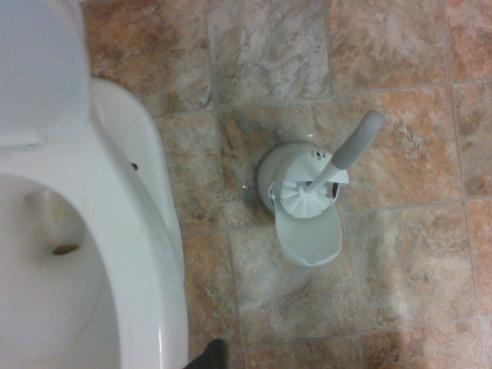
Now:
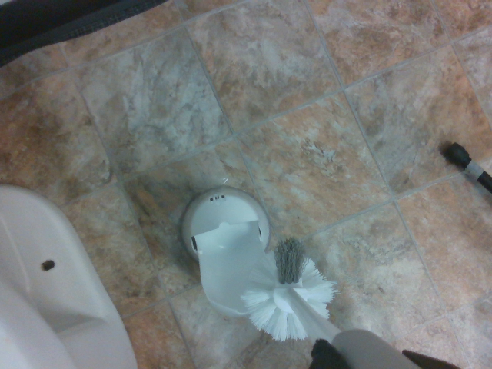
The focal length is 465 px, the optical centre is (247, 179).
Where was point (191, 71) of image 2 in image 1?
[311, 22]
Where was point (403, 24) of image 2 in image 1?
out of view
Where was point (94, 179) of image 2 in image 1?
[193, 101]
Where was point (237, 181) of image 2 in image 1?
[322, 141]
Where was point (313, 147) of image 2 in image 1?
[404, 130]
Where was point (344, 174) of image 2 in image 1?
[425, 163]
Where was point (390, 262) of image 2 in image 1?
[441, 257]
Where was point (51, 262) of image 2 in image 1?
[135, 166]
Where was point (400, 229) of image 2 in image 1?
[461, 230]
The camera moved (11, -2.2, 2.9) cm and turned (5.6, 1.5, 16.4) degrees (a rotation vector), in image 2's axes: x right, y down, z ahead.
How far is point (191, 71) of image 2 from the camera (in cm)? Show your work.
Same point in image 1: (311, 22)
Lens distortion: small
Without the rotation = (311, 22) rotated by (-5.6, -1.5, -16.4) degrees = (258, 61)
Shift in x = 258 - 191 = 67 px
Pixels from centre = 258 - 247 = 11 px
Depth = (focal length * move right - pixels from centre * move ahead) / shift = (465 * 11 - 11 * 2.9) / 67 = (5115 - 31.9) / 67 = 5083.1 / 67 = 75.9 cm
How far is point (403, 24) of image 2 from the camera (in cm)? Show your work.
Same point in image 1: out of view, so can't triangulate
Estimated depth ~ 79.0 cm
